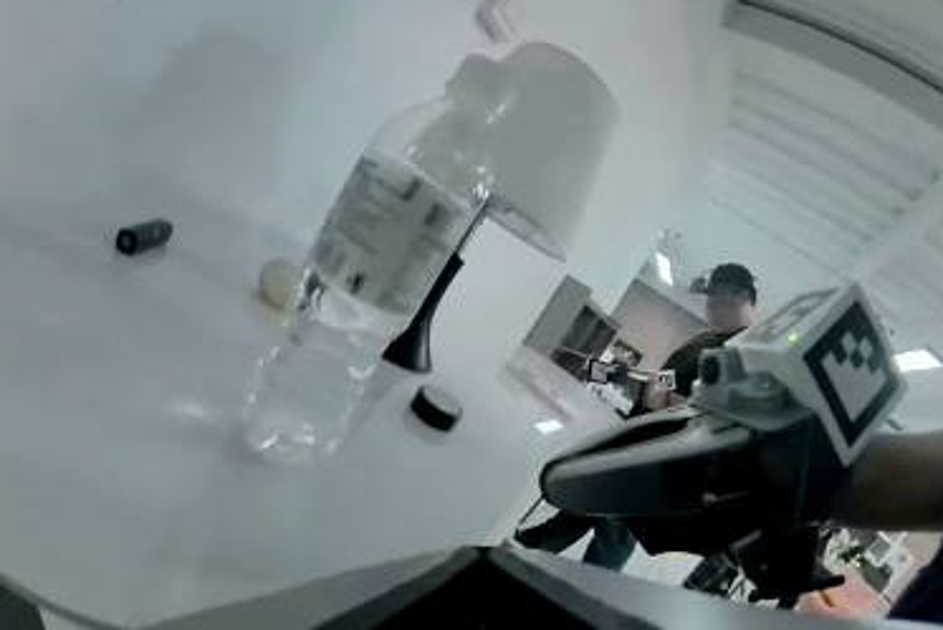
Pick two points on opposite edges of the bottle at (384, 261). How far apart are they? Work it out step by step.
Real span ~ 5.6 cm
Endpoints: (325, 225), (429, 288)
Span in the image = sqrt((429 - 325)**2 + (288 - 225)**2) = 122 px
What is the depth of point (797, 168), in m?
1.895
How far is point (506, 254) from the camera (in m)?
1.131
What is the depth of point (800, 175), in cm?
193.0
